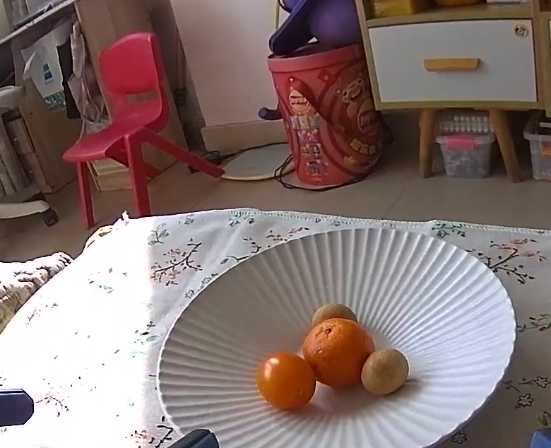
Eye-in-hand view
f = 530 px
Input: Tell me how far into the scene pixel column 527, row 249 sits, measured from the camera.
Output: 37.9 centimetres
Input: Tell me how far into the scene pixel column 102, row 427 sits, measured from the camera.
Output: 32.9 centimetres
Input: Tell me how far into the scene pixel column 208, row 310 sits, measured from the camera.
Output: 35.2 centimetres
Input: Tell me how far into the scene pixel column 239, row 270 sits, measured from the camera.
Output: 37.8 centimetres
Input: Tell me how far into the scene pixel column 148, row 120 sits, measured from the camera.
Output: 144.9 centimetres
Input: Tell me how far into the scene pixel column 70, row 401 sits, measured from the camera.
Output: 36.2 centimetres
